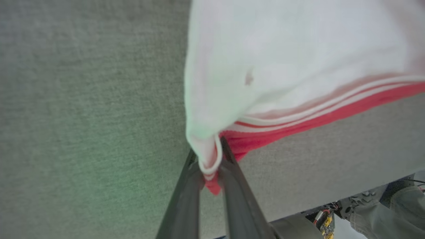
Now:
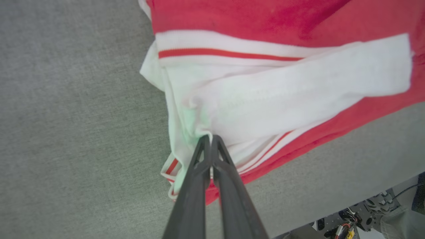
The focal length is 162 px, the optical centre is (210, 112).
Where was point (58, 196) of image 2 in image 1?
out of view
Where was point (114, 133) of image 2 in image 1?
[73, 9]
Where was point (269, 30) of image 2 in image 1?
out of view
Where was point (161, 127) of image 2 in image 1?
[168, 14]
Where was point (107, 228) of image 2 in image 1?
[58, 186]
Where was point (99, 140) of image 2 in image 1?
[42, 19]
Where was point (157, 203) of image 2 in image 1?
[145, 157]
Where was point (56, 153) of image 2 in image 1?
out of view
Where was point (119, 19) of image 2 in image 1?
out of view
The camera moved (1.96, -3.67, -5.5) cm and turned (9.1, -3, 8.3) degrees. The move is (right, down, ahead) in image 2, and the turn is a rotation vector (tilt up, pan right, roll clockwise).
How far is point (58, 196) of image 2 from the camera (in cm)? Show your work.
Match in image 1: out of view, so can't triangulate
Estimated depth ≈ 11.9 cm
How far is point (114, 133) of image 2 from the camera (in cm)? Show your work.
Match in image 1: (73, 9)
Lens distortion: too large to triangulate
Estimated depth ≈ 11.9 cm
